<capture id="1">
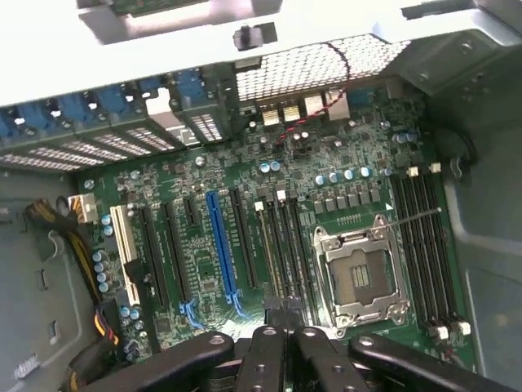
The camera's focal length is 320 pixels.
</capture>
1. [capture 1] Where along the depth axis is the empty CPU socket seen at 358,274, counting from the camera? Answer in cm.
29.0 centimetres
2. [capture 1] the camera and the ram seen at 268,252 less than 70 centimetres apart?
Yes
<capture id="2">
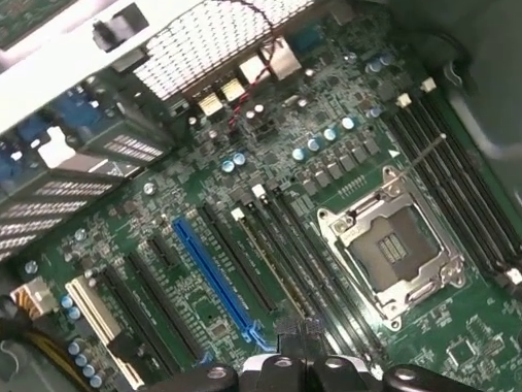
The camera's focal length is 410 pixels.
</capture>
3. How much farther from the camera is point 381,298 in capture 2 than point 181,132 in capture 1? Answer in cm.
5.7 centimetres
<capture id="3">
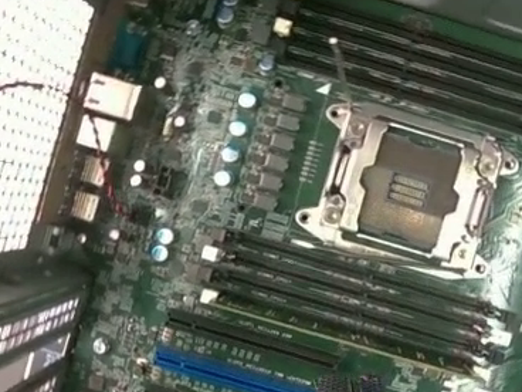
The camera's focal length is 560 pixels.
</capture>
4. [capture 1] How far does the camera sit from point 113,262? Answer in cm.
28.8 centimetres
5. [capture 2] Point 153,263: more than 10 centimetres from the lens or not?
Yes
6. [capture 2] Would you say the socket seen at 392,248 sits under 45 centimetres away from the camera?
Yes
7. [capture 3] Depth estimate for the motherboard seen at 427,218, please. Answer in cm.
28.1 centimetres
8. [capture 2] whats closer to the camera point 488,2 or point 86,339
Point 488,2
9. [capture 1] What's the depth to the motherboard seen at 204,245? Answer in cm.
29.0 centimetres
